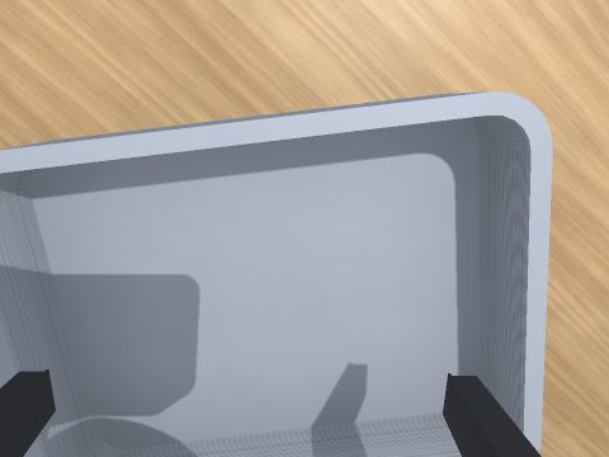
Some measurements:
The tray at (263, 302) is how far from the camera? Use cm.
18.2
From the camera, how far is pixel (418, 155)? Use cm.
17.1
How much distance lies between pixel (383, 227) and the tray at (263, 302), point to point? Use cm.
5.4
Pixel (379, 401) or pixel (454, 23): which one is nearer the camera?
pixel (454, 23)
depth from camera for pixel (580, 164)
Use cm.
17.8
